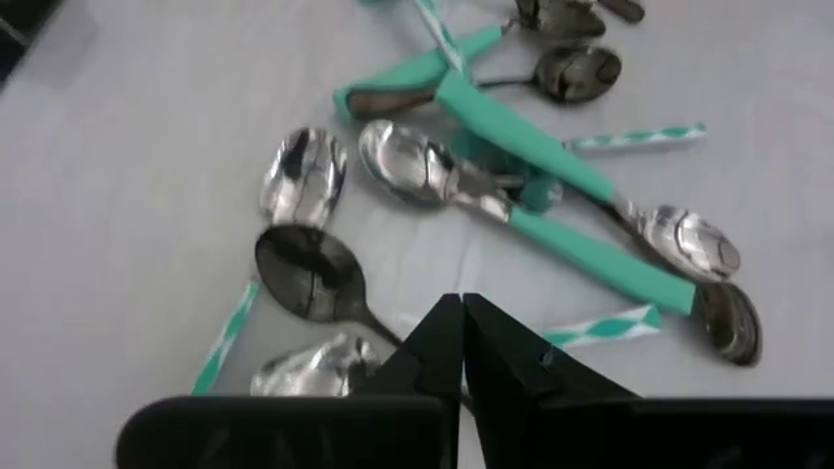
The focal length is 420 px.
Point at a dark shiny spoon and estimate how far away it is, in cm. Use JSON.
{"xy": [308, 265], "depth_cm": 19.2}
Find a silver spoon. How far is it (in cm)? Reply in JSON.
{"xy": [433, 180], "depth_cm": 20.9}
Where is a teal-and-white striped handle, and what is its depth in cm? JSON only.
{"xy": [206, 378], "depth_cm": 17.3}
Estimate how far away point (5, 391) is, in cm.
16.6
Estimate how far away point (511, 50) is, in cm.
25.7
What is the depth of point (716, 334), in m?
0.23
